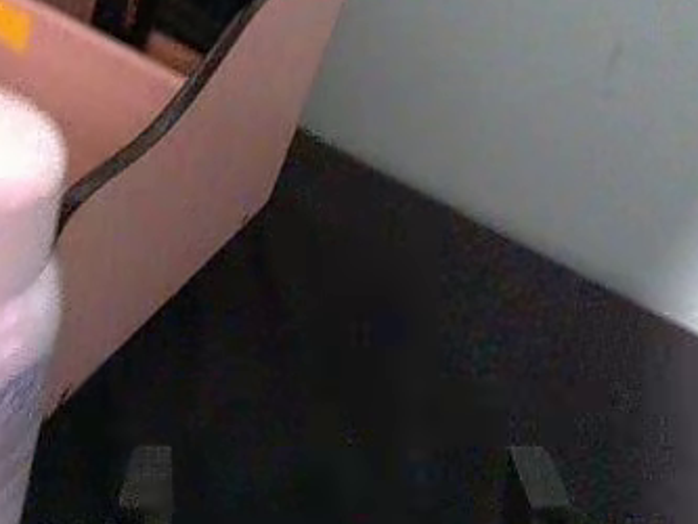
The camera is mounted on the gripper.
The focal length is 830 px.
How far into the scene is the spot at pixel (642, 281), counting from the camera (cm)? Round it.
Close to 47 centimeters.
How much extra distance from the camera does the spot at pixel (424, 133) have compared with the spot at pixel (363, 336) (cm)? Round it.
11 centimeters more distance.
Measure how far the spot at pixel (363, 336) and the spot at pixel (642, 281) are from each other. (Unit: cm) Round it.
Straight line: 19 centimeters.
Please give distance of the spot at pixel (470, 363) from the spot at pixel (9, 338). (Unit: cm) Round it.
Looks like 25 centimeters.
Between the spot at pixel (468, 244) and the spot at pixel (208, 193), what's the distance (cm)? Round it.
Approximately 18 centimeters.
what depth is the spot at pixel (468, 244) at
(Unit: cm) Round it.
I'd say 44 centimeters.
